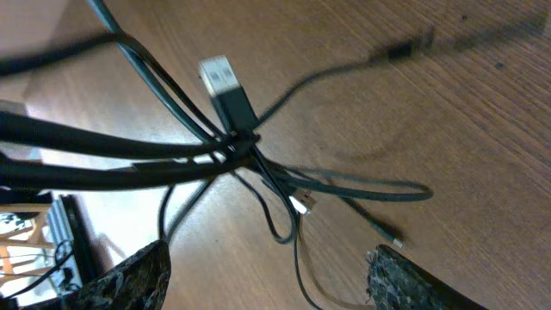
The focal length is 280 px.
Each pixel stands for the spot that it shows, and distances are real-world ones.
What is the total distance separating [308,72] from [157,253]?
0.239 metres

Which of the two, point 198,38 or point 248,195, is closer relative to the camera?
point 248,195

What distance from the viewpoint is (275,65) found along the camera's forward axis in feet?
0.999

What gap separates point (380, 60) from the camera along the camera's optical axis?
9.75 inches

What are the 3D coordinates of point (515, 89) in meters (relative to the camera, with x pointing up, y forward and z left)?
(0.046, 0.198, -0.173)

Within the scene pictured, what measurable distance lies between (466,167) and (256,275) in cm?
21.5

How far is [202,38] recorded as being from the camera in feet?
1.205

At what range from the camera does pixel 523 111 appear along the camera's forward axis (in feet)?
0.637

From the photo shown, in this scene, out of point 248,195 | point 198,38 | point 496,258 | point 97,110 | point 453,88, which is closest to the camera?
point 496,258

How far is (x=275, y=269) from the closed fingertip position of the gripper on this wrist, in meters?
0.201

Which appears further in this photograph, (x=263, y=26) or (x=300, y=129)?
(x=263, y=26)

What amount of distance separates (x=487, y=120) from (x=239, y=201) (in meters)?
0.235

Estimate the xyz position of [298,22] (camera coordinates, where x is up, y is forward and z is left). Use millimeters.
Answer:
(139, 295, -27)

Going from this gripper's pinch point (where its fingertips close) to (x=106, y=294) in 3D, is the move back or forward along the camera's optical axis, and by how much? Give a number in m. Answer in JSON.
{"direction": "back", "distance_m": 0.035}

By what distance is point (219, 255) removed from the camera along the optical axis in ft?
1.038

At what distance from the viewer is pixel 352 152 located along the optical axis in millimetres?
252

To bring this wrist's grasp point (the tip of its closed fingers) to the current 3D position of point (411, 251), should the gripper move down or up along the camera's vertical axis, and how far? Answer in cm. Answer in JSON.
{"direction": "down", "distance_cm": 4.2}

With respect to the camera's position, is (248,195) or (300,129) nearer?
(300,129)

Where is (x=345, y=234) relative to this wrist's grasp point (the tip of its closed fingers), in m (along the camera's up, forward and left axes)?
(-0.037, 0.153, -0.065)

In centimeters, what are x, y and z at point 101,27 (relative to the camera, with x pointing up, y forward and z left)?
(23.0, 50.5, 31.3)

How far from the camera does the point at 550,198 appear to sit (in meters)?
0.183

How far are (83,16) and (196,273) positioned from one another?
547 mm

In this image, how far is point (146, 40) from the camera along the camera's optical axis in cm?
43.1

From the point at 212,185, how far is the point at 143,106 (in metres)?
0.186

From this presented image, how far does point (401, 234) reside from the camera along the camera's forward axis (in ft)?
0.738

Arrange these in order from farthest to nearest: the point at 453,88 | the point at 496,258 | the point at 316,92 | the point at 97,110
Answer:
the point at 97,110 > the point at 316,92 > the point at 453,88 > the point at 496,258

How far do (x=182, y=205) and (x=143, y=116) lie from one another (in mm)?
156
